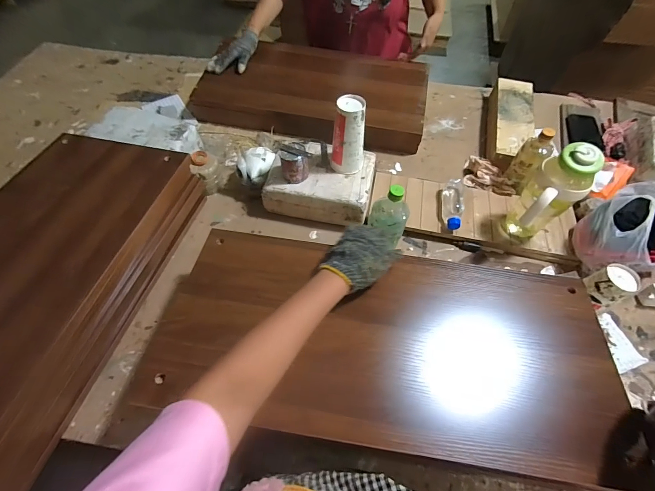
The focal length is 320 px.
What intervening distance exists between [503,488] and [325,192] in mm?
654

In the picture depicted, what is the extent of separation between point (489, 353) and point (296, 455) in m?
0.364

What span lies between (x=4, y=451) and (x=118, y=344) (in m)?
0.222

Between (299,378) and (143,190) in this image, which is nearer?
(299,378)

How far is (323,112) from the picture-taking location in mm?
1012

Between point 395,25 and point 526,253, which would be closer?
point 526,253

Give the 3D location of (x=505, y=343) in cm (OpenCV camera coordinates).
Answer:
(29.9, 16.5, 53.2)

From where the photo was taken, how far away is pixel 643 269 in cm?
67.2

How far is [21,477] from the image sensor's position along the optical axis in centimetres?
48.0

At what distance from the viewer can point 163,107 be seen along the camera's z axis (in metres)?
1.035

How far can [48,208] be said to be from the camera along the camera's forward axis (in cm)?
61.0

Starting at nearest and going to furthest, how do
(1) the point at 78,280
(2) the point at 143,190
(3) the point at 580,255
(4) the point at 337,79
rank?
(1) the point at 78,280
(2) the point at 143,190
(3) the point at 580,255
(4) the point at 337,79

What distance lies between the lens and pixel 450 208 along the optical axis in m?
0.830

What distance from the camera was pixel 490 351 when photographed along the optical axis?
0.532 metres

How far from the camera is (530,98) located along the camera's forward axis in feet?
3.383

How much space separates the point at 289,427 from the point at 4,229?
63.5cm

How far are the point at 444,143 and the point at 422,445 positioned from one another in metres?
0.880

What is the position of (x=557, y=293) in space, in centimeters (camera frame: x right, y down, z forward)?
(43.0, 9.0, 59.2)

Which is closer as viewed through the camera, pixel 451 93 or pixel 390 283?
pixel 390 283

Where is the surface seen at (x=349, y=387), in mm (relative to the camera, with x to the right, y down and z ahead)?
(31, 207, 463)

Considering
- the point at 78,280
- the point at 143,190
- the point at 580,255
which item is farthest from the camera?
the point at 580,255

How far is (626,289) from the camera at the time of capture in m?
0.628
